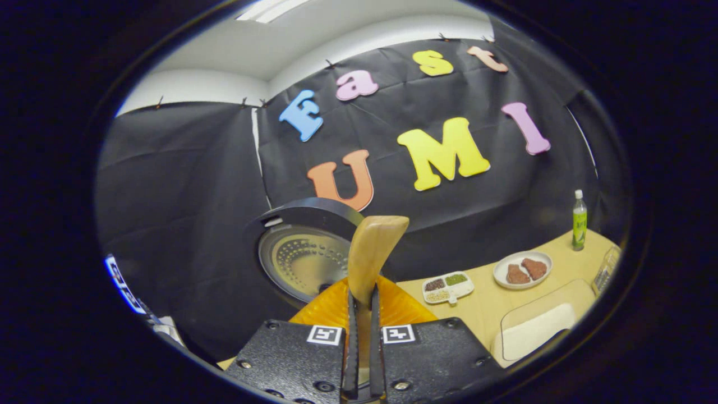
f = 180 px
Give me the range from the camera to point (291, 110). In this image, the depth of point (291, 110) is roughly 34 inches.
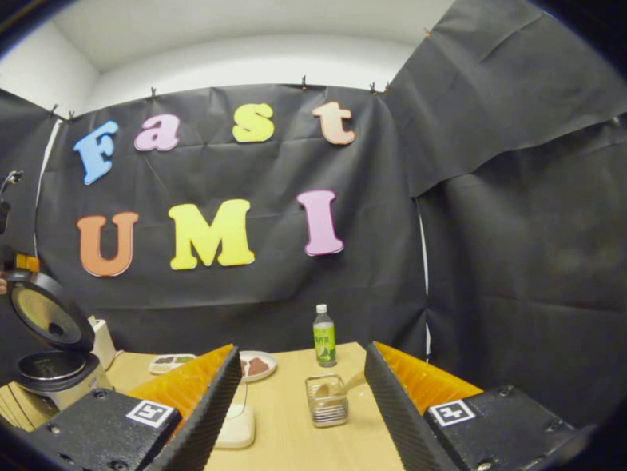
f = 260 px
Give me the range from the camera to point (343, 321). In this image, the depth of point (343, 321) is roughly 41 inches.
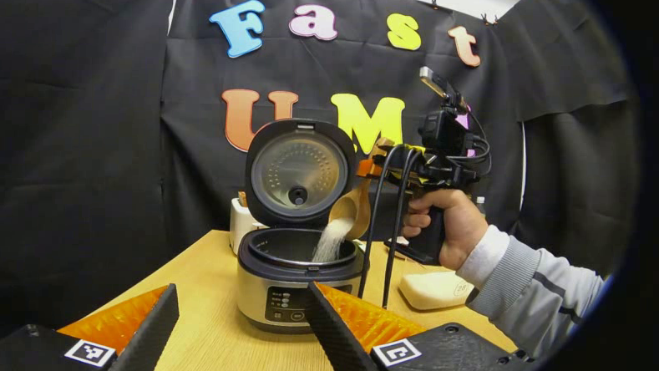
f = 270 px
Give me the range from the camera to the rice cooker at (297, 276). In this image, the depth of the rice cooker at (297, 276) is roughly 14 inches.
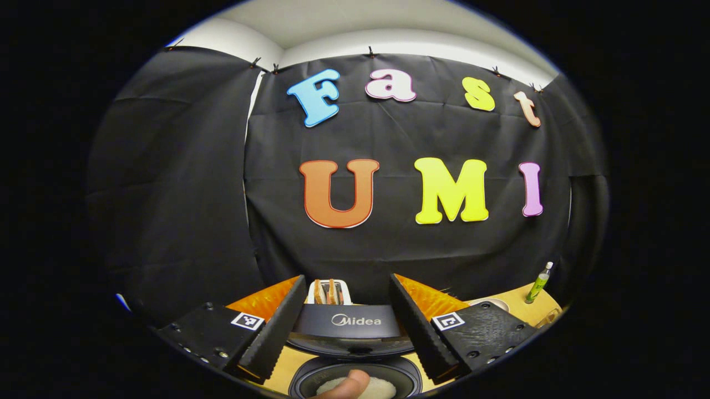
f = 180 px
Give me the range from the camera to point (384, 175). In this image, the depth of point (384, 175) is roughly 27 inches.
